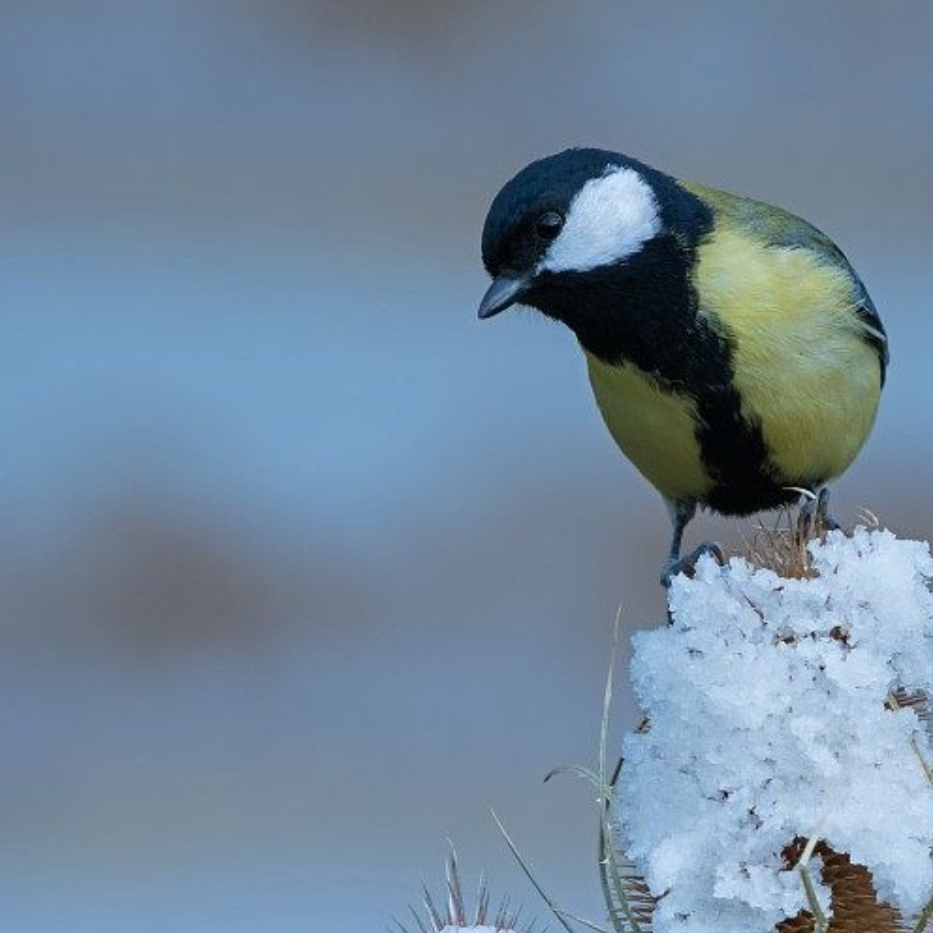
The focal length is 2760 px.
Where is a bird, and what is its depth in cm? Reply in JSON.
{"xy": [696, 332], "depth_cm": 42.9}
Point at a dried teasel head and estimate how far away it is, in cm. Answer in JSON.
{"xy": [856, 903], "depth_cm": 34.1}
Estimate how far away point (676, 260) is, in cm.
43.2
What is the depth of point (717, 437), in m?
0.437
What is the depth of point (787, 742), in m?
0.330
